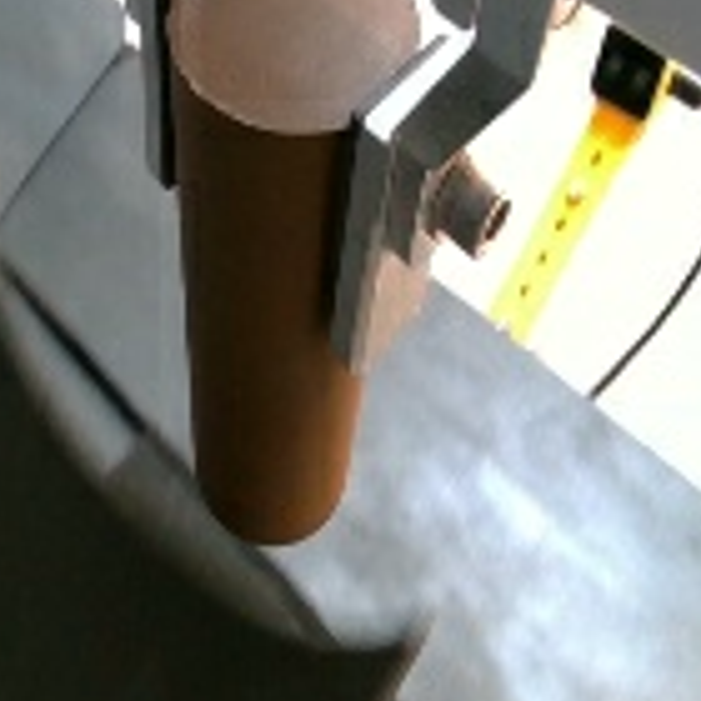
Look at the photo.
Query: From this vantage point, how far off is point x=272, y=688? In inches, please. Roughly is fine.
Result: 4in.
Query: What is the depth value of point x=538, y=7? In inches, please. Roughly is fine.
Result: 4in.
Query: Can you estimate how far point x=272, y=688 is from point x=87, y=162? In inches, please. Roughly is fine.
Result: 18in.
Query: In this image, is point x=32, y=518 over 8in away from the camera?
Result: No.
